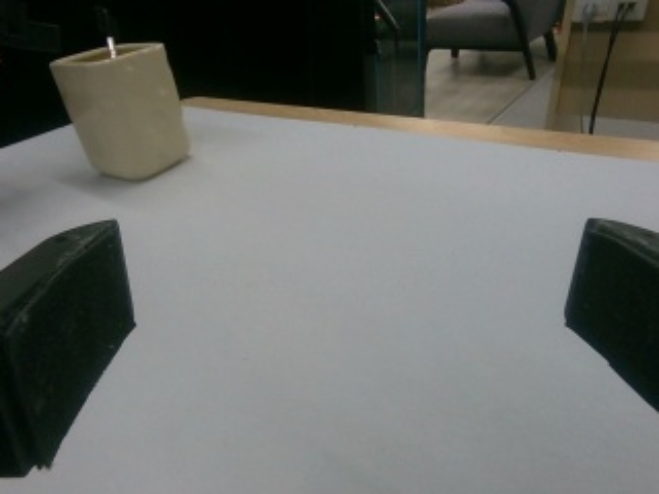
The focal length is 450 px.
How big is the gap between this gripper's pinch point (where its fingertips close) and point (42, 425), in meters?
0.071

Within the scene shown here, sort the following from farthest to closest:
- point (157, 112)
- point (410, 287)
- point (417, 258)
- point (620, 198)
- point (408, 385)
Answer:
point (157, 112) → point (620, 198) → point (417, 258) → point (410, 287) → point (408, 385)

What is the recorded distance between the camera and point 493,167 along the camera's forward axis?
364 millimetres

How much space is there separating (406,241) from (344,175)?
115 mm

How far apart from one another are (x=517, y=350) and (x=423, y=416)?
0.057 m

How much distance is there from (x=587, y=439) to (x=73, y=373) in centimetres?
17.3

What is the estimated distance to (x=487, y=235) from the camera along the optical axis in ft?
0.929

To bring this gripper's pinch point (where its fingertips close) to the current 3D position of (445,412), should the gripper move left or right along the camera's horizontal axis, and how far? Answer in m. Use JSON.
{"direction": "right", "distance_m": 0.041}

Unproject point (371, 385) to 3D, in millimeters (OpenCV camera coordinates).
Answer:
(18, 61, 196)

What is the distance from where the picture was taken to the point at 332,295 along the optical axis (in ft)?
0.824

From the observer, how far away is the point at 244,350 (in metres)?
0.223

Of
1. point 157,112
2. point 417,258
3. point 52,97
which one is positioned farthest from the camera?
point 52,97

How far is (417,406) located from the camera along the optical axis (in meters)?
0.185

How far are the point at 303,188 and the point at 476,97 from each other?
2.794 metres

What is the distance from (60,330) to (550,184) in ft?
1.103

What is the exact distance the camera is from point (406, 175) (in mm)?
370

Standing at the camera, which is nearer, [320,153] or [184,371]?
[184,371]

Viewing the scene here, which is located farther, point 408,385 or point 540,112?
point 540,112

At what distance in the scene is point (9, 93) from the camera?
836 millimetres

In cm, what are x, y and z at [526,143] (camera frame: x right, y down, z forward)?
(19.6, -10.4, 45.1)

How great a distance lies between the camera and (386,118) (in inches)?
22.06

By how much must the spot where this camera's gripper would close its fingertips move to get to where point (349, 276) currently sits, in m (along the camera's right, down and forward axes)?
(0.006, 0.011, 0.151)

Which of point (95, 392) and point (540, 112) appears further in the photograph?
point (540, 112)

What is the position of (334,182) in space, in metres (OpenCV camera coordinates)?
(0.004, -0.054, 0.375)

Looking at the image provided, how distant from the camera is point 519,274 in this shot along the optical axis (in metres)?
0.248

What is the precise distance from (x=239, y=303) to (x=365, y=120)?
1.221 ft

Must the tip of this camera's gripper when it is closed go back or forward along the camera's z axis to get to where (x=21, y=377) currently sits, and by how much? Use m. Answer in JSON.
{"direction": "back", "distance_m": 0.054}
